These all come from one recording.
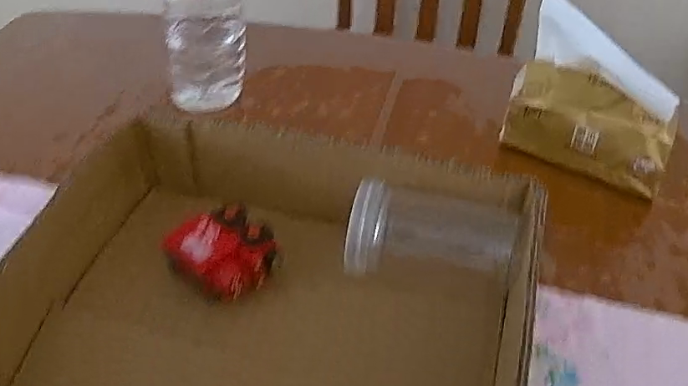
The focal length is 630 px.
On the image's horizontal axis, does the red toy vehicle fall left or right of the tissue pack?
Left
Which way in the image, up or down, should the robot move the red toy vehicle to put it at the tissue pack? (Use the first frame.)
Up
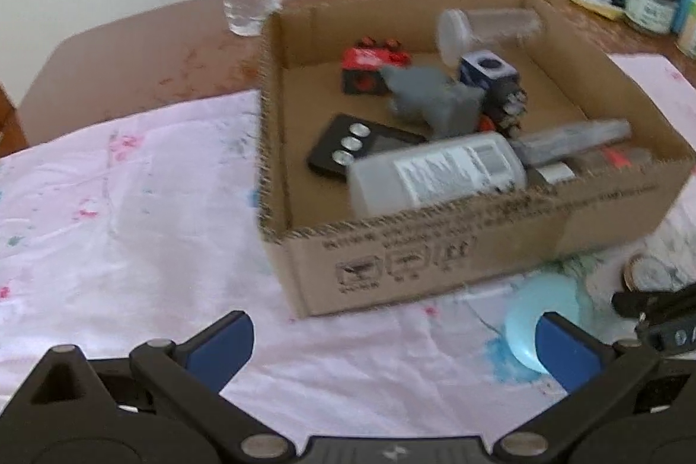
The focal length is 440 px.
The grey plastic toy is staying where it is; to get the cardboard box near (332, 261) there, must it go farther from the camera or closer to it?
Farther
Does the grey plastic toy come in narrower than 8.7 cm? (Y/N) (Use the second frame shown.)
Y
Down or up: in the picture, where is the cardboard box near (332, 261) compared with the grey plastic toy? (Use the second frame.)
Down
